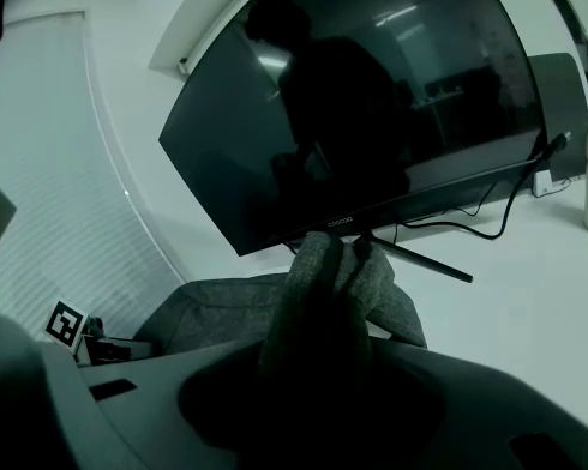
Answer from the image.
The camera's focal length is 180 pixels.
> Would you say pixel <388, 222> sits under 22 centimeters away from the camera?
Nope
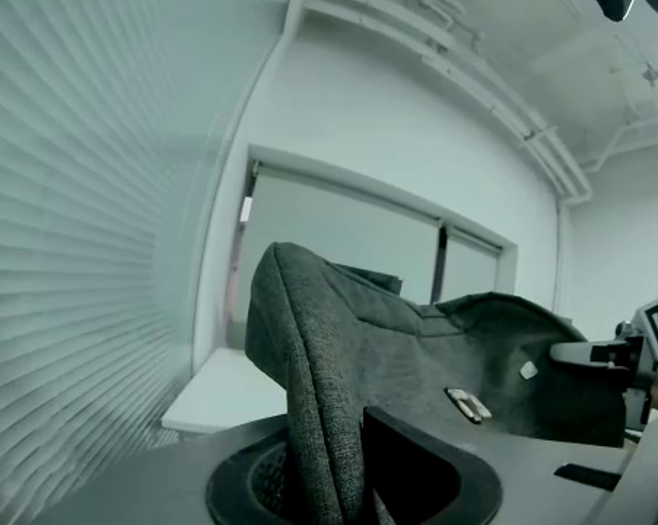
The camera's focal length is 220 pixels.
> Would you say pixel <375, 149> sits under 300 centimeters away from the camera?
Yep
